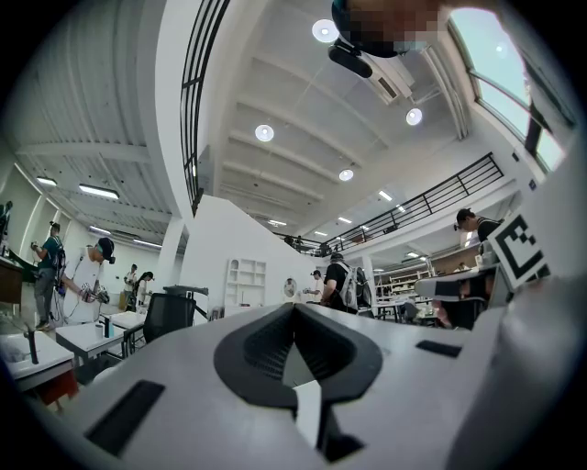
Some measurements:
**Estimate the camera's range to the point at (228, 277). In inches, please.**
Approximately 133.1in

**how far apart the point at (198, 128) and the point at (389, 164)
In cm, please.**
Approximately 709.5cm

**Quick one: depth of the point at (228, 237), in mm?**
Approximately 3862mm

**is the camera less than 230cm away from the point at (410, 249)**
No

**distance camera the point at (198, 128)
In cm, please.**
Approximately 250.5cm

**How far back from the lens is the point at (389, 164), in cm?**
Approximately 507.7cm

